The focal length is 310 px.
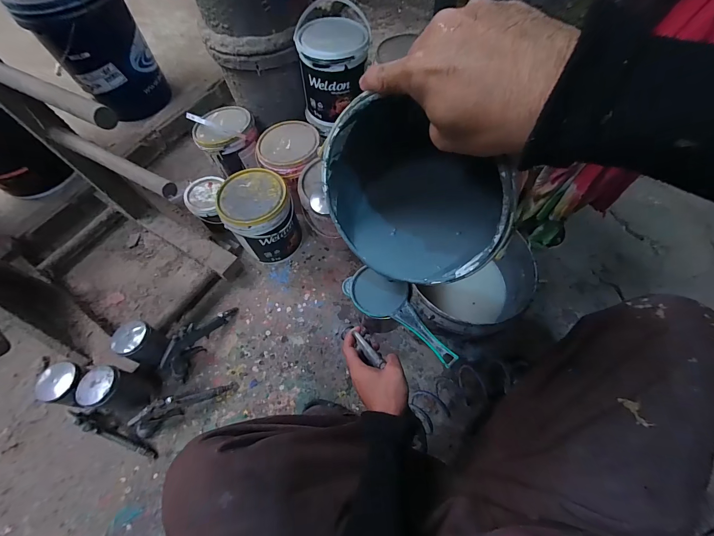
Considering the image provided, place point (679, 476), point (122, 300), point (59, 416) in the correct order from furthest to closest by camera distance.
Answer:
point (122, 300) > point (59, 416) > point (679, 476)

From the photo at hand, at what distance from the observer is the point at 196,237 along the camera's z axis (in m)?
0.882

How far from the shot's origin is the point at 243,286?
2.914ft

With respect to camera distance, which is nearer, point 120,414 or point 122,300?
point 120,414

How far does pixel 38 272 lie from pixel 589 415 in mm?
1325

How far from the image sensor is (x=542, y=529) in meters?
0.326

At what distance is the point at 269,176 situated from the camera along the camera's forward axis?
78.9 cm

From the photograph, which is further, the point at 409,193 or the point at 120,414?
the point at 120,414

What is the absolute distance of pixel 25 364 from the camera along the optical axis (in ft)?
2.658

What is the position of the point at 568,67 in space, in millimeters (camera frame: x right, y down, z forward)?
(91, -86, 132)

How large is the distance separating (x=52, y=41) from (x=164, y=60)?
487 mm

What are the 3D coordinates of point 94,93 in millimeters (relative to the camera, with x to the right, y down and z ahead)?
(-938, -622, 1099)

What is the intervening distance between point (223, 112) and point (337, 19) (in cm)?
43.0

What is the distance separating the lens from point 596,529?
13.69 inches

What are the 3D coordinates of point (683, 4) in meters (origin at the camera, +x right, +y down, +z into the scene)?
(0.335, -0.270, 0.316)

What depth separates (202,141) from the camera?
88.2 centimetres

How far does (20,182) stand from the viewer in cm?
100.7

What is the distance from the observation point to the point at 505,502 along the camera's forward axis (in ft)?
1.283

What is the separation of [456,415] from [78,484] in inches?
33.62

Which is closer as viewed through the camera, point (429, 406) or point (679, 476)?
point (679, 476)

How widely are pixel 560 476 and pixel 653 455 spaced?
0.101 meters

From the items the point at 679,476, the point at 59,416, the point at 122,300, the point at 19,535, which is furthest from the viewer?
the point at 122,300

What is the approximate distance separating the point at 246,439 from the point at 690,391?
506 millimetres
